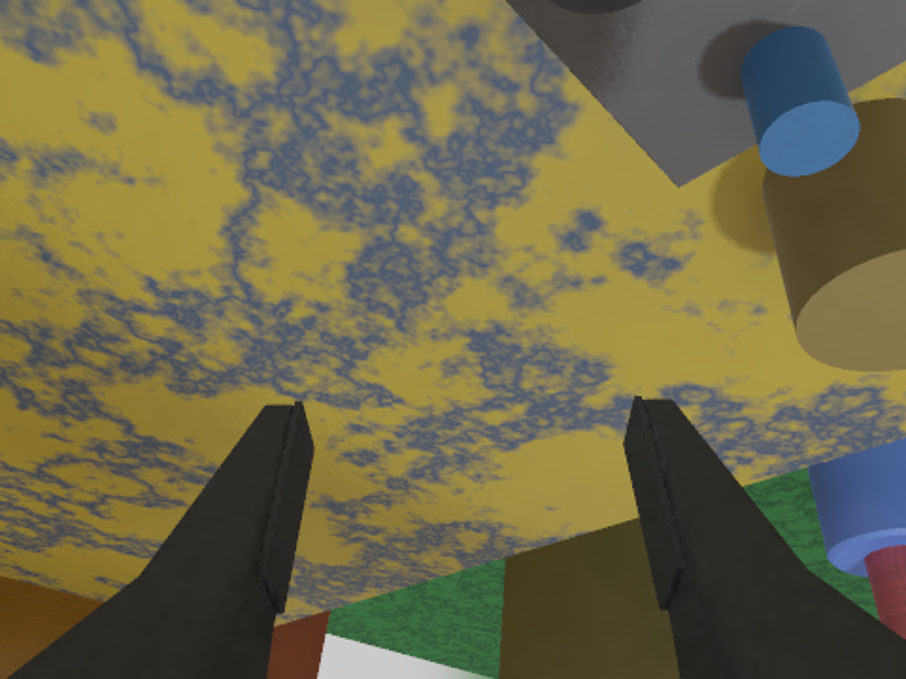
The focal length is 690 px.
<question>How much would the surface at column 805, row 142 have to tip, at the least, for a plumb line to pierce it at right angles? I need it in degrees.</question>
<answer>Roughly 0°</answer>
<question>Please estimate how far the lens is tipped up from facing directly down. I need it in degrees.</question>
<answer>Roughly 54°</answer>
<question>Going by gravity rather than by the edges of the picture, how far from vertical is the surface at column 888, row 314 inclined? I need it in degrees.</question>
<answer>Roughly 90°</answer>
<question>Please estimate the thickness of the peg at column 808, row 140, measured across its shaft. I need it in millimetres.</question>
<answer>Roughly 15 mm</answer>
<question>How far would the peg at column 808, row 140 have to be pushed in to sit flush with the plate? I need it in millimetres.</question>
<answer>Roughly 23 mm</answer>
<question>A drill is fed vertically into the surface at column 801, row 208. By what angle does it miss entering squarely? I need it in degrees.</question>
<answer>Roughly 90°</answer>
